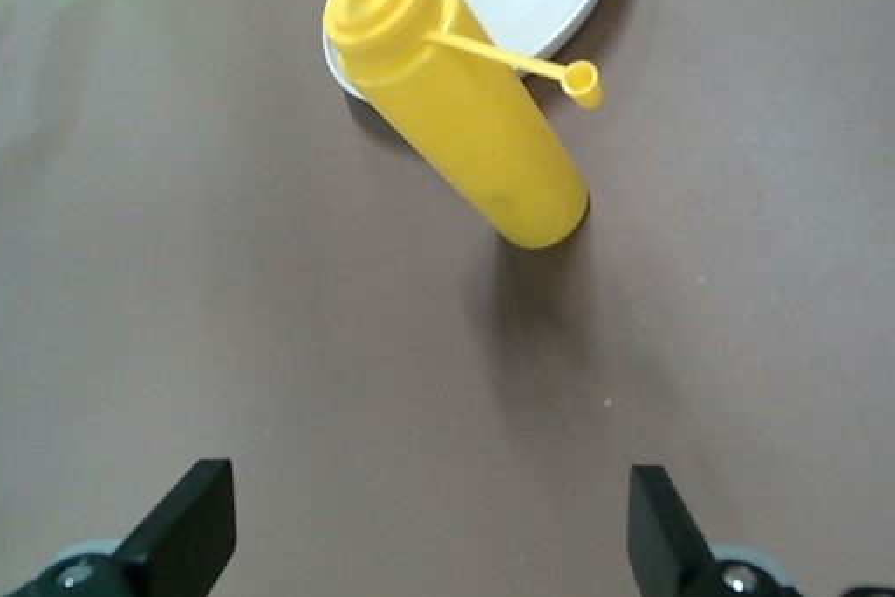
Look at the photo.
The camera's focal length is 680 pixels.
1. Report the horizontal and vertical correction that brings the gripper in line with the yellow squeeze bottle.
Left 0.9 centimeters, then up 10.9 centimeters
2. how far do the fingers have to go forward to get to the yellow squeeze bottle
About 5.9 centimeters
